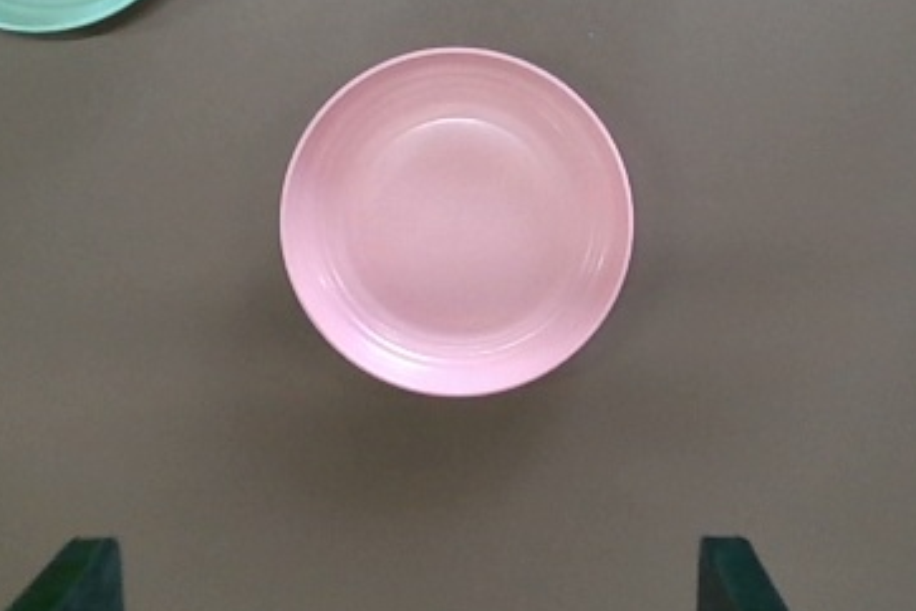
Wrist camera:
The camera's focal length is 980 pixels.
Determine if the end effector, advanced 0.32 m along its pointing direction, would still be short of the pink plate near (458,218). Return a boolean.
true
In the wrist-mounted camera's frame, is an up or a down shift needed to point at the pink plate?
up
